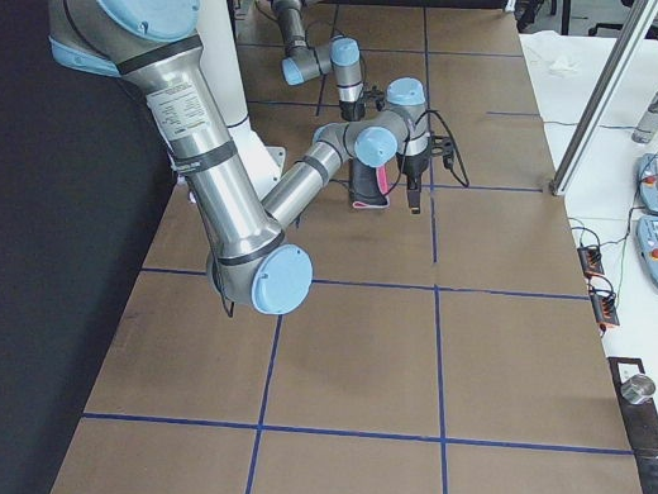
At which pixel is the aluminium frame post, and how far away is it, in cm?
(602, 112), 118.6 cm
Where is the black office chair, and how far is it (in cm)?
(654, 29), 101.3 cm
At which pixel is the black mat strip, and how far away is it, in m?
(647, 435), 1.052 m
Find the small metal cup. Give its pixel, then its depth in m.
(634, 389), 1.083 m
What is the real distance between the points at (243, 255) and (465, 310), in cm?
67.0
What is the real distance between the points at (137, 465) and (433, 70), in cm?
172.0
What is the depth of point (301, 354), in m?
1.12
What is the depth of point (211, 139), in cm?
64.8
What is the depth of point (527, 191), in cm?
145.3
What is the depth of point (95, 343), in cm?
124.5
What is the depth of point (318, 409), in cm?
104.7
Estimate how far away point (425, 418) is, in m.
1.03
